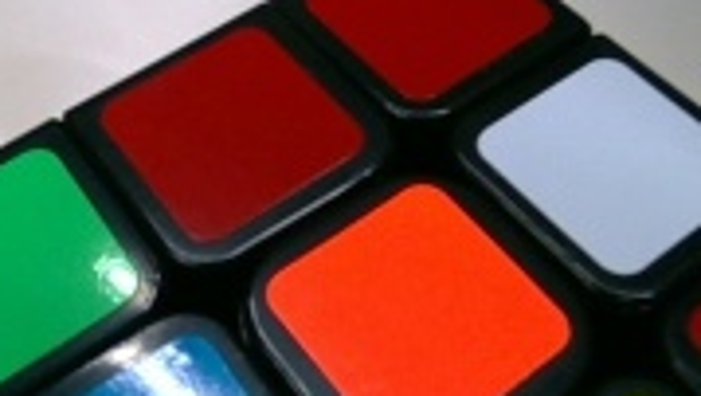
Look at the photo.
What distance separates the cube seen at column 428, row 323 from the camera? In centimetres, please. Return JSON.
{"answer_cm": 6.9}
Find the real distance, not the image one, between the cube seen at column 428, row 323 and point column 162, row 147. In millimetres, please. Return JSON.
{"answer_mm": 29}
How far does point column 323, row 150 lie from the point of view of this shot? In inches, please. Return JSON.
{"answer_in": 3.1}
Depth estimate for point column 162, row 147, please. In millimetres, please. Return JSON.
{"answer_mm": 77}
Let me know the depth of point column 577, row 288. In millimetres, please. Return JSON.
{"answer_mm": 73}
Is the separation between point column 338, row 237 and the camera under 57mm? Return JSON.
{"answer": false}
